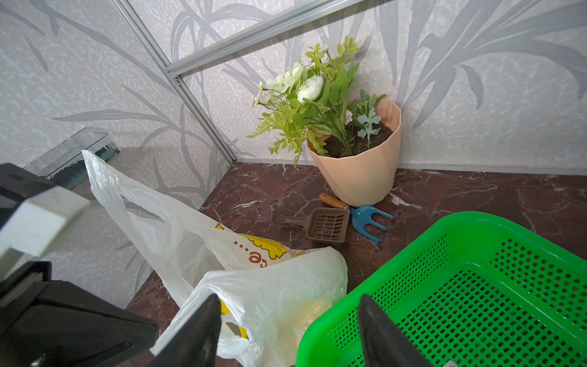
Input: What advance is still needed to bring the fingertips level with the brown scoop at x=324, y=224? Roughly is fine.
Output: 37 centimeters.
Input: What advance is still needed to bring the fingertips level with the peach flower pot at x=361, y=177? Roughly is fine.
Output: 33 centimeters.
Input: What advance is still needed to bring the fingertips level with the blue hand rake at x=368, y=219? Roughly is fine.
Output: 34 centimeters.
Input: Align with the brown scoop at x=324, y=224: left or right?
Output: Right.
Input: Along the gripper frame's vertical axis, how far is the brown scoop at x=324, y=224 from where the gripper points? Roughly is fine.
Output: 23 centimeters down.
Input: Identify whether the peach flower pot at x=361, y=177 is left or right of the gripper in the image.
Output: Right.
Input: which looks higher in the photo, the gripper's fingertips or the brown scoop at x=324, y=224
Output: The brown scoop at x=324, y=224.
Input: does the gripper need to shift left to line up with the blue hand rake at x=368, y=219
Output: No.
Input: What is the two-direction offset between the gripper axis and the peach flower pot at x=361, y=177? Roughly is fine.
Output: 15 centimeters right, 9 centimeters down.
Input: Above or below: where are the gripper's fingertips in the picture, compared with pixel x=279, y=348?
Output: Above.
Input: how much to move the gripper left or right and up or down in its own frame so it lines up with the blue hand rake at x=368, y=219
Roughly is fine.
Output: 19 centimeters right, 20 centimeters down.
